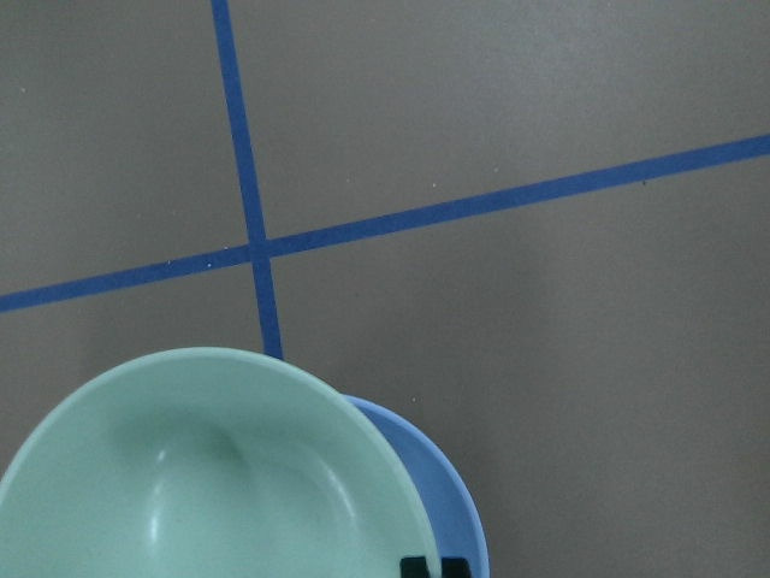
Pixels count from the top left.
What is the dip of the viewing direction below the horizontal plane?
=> 80 degrees
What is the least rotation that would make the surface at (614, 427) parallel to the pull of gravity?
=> 90 degrees
